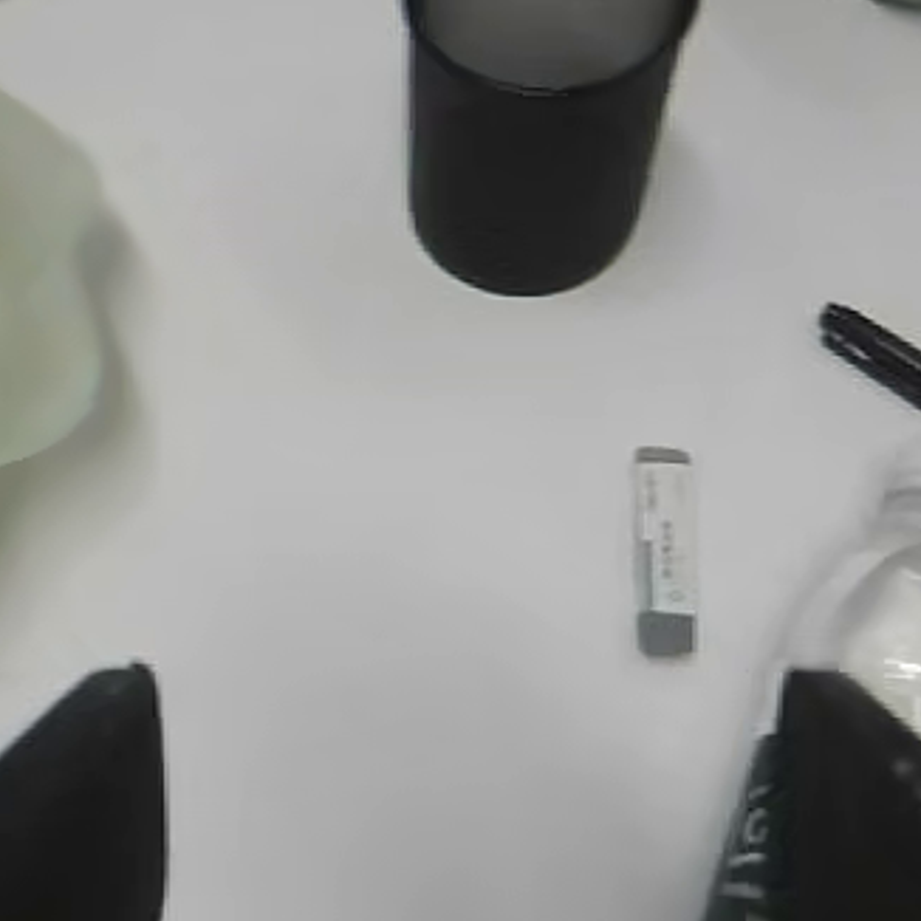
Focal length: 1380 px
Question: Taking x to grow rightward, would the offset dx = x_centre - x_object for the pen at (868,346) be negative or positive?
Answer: negative

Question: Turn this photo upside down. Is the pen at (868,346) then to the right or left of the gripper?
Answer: left

